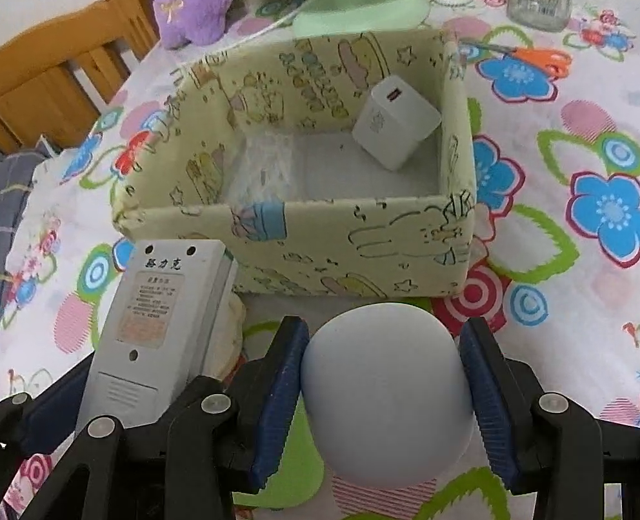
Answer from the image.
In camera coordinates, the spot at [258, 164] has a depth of 30.2cm.
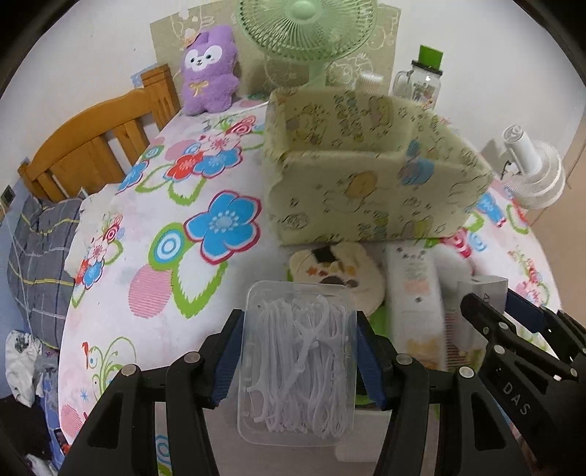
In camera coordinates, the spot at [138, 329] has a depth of 16.4cm.
